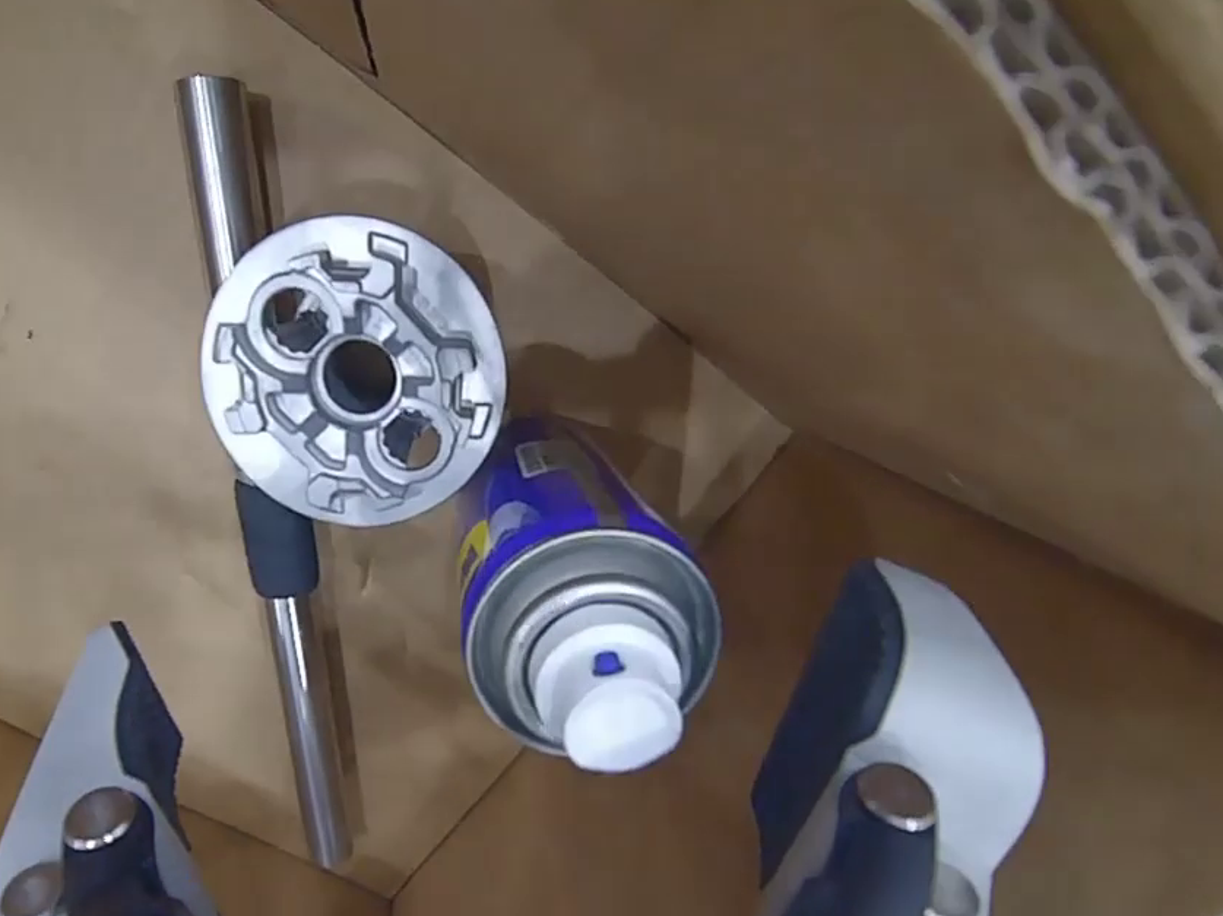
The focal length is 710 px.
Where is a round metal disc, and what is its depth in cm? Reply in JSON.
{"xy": [351, 358], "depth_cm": 15.1}
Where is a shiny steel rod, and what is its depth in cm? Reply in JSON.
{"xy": [215, 117], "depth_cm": 15.8}
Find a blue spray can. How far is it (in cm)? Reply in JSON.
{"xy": [585, 545], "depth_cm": 11.8}
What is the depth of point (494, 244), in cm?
18.4
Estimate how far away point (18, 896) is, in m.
0.081
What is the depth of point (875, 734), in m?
0.081
